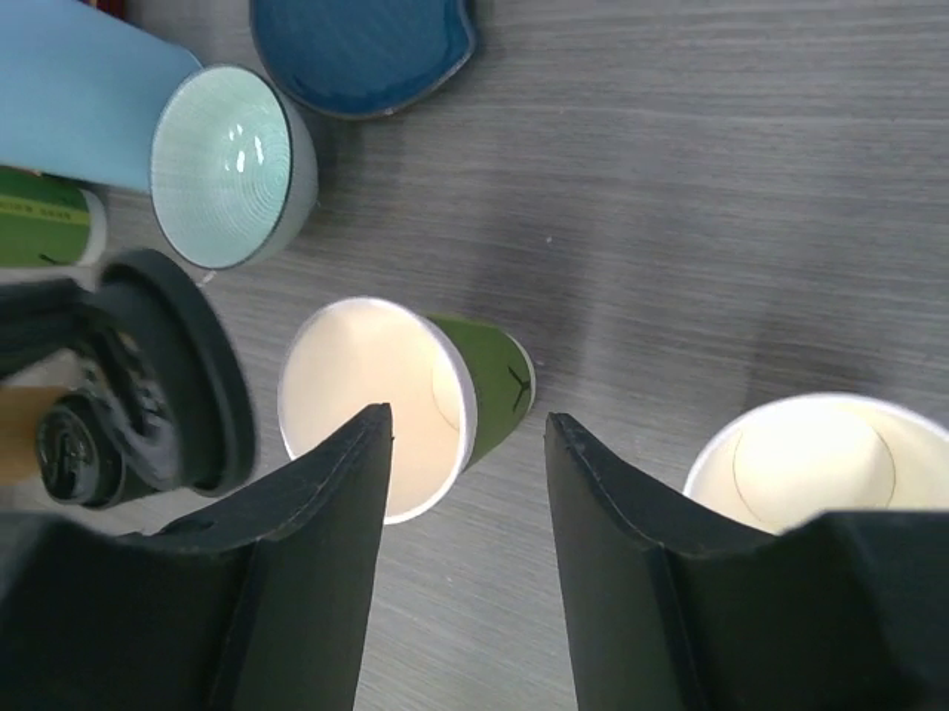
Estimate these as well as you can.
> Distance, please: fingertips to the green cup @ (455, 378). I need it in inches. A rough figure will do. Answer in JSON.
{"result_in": 2}
